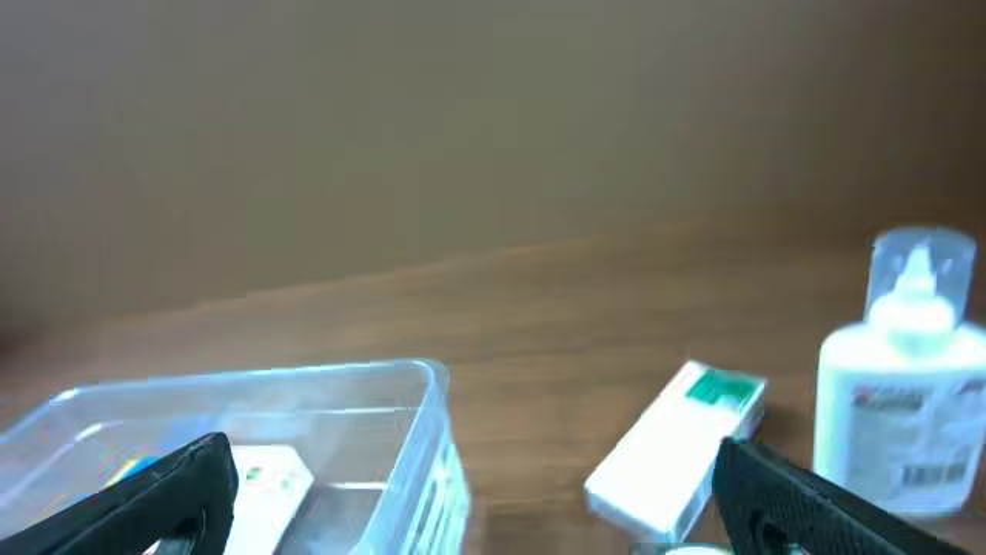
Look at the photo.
The container at [358, 415]: nearer than 0.35 metres to the end effector's fingertips? Answer in JSON.
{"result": true}

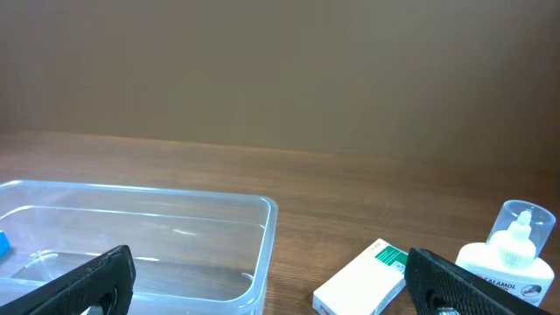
The white box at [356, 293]: nearer than 0.1 metres to the end effector's fingertips? Answer in JSON.
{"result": false}

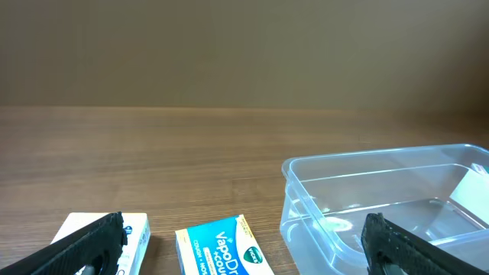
The container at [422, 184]: nearer than 0.18 metres to the end effector's fingertips? Answer in JSON.
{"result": false}

